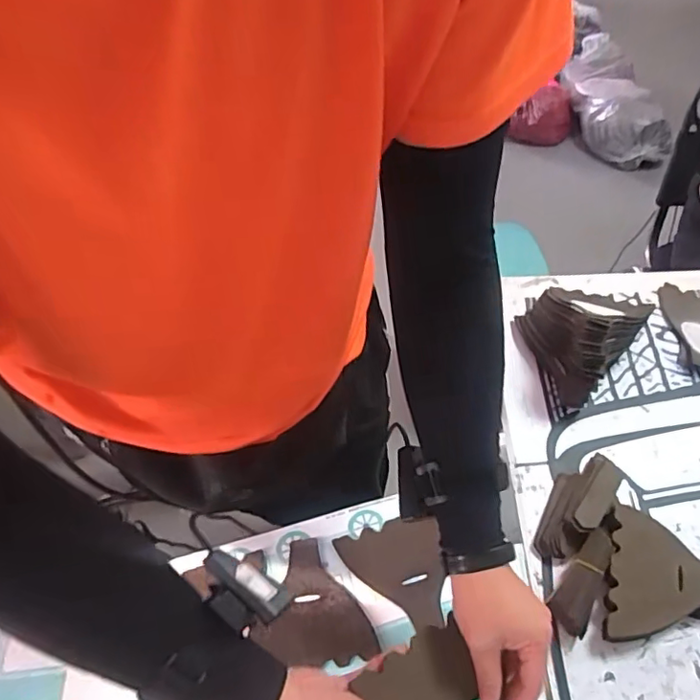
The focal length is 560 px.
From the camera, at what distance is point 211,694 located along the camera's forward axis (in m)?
0.373

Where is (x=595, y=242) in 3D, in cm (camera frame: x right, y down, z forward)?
(104.6, -44.0, 233.1)

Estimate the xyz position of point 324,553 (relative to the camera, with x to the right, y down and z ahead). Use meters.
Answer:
(-0.027, 0.239, 0.635)

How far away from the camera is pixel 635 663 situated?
50.8 cm

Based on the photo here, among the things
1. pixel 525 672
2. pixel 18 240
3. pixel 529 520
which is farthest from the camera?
pixel 529 520

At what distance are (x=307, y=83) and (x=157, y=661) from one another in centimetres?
36.0

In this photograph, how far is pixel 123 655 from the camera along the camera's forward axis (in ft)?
1.255

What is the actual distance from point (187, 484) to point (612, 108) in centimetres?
226.6

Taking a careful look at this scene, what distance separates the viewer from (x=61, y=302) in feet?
1.034

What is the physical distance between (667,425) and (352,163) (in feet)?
1.927

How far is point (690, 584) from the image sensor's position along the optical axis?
0.513m

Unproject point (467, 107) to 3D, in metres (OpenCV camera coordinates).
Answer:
(0.069, -0.130, 0.334)

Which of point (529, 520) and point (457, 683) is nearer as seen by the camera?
point (457, 683)

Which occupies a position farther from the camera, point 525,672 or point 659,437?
point 659,437

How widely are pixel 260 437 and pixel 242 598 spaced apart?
0.557 feet

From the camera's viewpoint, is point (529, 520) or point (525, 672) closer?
point (525, 672)

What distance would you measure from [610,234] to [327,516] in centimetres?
207.6

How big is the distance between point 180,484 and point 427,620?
29.0 centimetres

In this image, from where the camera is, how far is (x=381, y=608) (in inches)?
22.98

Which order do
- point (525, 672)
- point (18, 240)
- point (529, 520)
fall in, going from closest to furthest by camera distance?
1. point (18, 240)
2. point (525, 672)
3. point (529, 520)

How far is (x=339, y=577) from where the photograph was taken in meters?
0.613

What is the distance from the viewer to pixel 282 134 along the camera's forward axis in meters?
0.298

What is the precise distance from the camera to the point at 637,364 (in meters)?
0.743
